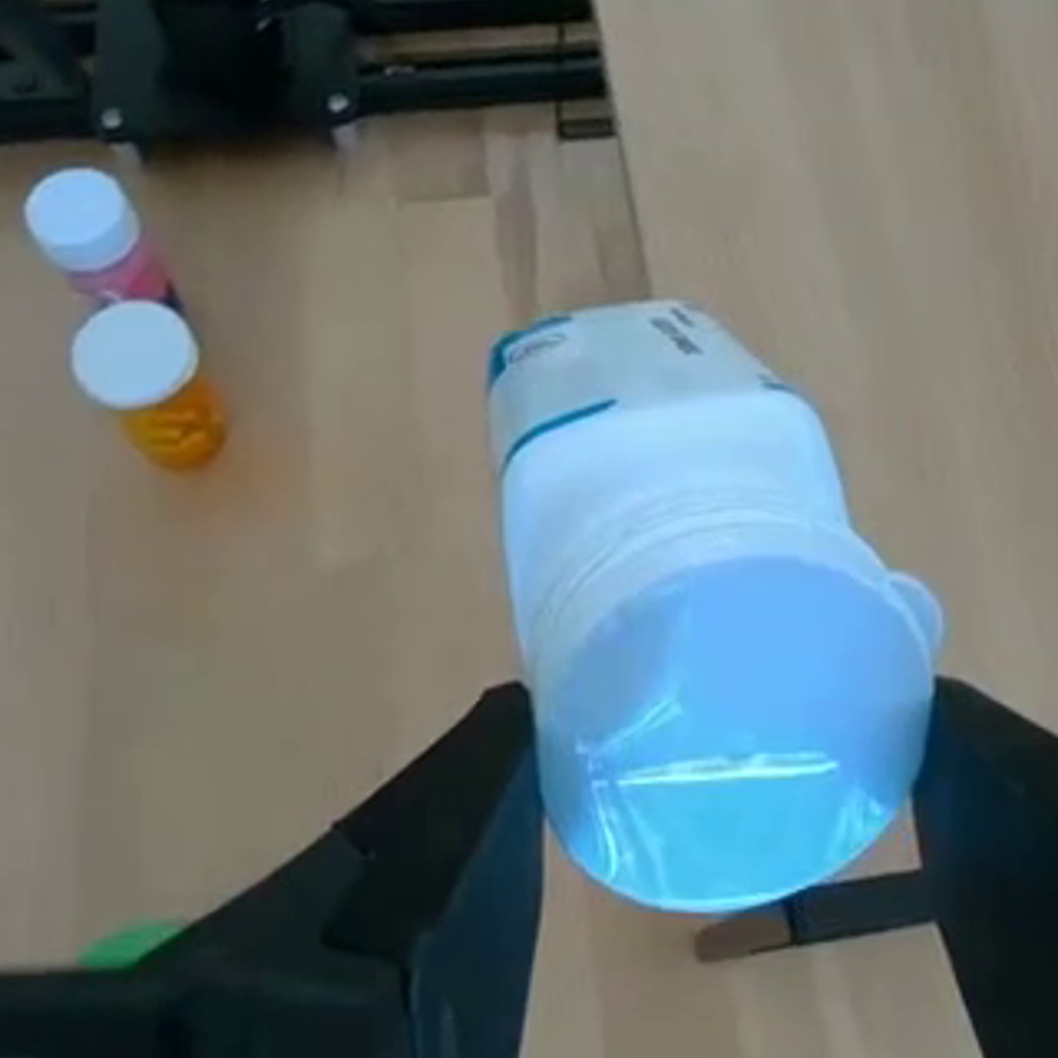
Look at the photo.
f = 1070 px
If the white bottle near (x=729, y=643) tows the orange bottle near (x=133, y=345) behind it, which way is the pair heading in the image, right or left?
=> right
Between the orange bottle near (x=133, y=345) and the white bottle near (x=729, y=643), which would min() with key set to pixel x return, the white bottle near (x=729, y=643) or the orange bottle near (x=133, y=345)?
=> the orange bottle
Which of the orange bottle near (x=133, y=345) or the white bottle near (x=729, y=643) survives longer if the picture is cropped upward from its bottom?
=> the orange bottle
If a photographer sorted just the white bottle near (x=729, y=643) and the orange bottle near (x=133, y=345) into near and far layers, would the white bottle near (x=729, y=643) go in the foreground or the background?
=> the foreground
In a depth map from this camera where larger values mean farther, would the orange bottle near (x=133, y=345) have a larger value than the white bottle near (x=729, y=643)?
=> yes
